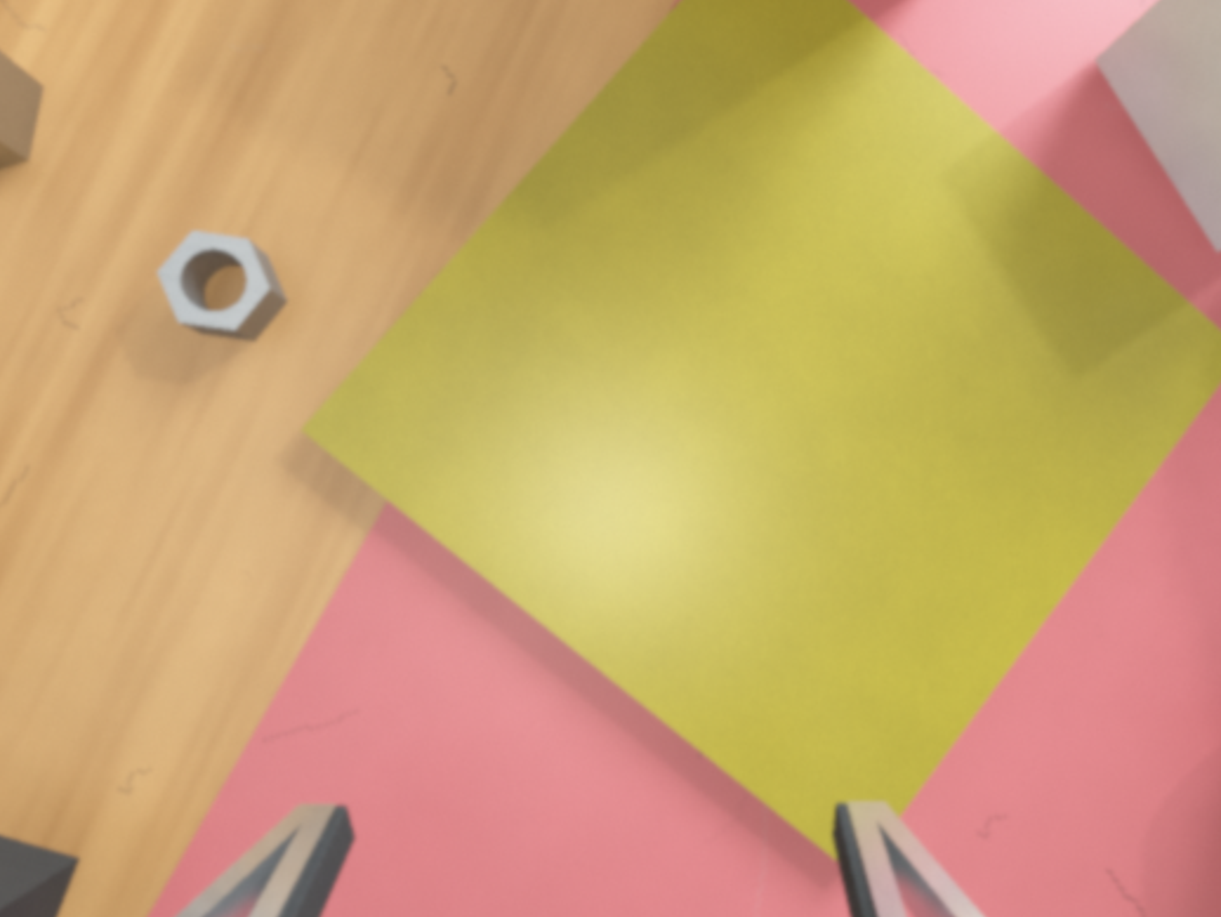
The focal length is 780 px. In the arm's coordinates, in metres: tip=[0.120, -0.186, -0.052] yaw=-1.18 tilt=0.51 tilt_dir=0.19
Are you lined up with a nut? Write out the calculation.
Nut: pixel (201, 267)
Spot straight below the gripper: (591, 758)
Offset right in the image ≈ -0.054 m
Offset up in the image ≈ 0.071 m
Image right, in the arm's axes = (cos(yaw), sin(yaw)) = (cos(-1.18), sin(-1.18)) = (0.381, -0.925)
Image up, in the arm's axes = (-sin(yaw), cos(yaw)) = (0.925, 0.381)
Move = offset right × image right + offset up × image up = -0.054 × (0.381, -0.925) + 0.071 × (0.925, 0.381) = (0.045, 0.077) m
Goal = tip + move = (0.120, -0.186) + (0.045, 0.077) = (0.165, -0.109) m
Length of the move = √(0.045² + 0.077²) = 0.089 m
Lined up (within 0.02 m)? 0.089 ≥ 0.02, so no
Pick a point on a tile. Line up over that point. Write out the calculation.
Tile: pixel (783, 392)
Spot straight below the gripper: (591, 758)
Offset right in the image ≈ 0.029 m
Offset up in the image ≈ 0.055 m
Image right, in the arm's axes = (cos(yaw), sin(yaw)) = (cos(-1.18), sin(-1.18)) = (0.381, -0.925)
Image up, in the arm's axes = (-sin(yaw), cos(yaw)) = (0.925, 0.381)
Move = offset right × image right + offset up × image up = 0.029 × (0.381, -0.925) + 0.055 × (0.925, 0.381) = (0.062, -0.006) m
Goal = tip + move = (0.120, -0.186) + (0.062, -0.006) = (0.182, -0.192) m
Length of the move = √(0.062² + (-0.006)²) = 0.062 m
Already lined up (within 0.02 m)? 0.062 ≥ 0.02, so no
